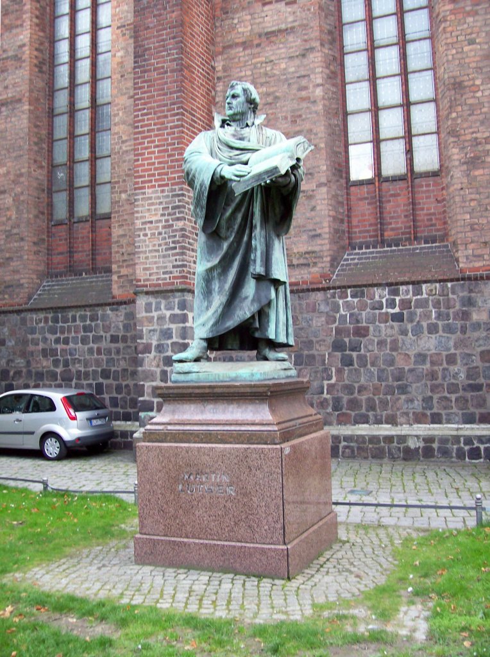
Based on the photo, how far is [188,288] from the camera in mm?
11297

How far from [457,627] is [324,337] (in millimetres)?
8177

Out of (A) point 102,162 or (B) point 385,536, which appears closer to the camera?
(B) point 385,536

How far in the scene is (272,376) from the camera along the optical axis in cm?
499

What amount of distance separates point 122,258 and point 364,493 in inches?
309

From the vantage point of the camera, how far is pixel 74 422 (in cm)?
1219

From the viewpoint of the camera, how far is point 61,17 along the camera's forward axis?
15742 millimetres

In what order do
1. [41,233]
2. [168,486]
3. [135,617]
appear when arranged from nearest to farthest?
[135,617] → [168,486] → [41,233]

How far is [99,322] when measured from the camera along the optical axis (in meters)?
13.7

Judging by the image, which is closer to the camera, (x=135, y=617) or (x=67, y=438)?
(x=135, y=617)

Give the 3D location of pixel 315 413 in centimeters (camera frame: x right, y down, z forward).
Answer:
(64, 77, 557)

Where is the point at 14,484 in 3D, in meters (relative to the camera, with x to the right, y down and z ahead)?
(-3.51, 2.37, 9.36)

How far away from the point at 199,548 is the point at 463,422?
729 centimetres

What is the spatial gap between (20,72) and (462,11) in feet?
34.3

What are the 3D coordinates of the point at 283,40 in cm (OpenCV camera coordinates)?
(79, -589, 1255)

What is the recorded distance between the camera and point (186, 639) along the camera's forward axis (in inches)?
141

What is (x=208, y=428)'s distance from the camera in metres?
4.75

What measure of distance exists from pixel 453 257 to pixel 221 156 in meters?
7.21

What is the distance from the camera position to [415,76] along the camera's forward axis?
12.3 metres

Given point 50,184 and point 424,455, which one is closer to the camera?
point 424,455

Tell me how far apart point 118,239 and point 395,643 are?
37.7 feet

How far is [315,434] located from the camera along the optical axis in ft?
17.3

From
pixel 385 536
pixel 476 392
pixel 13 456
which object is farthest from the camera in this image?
pixel 13 456
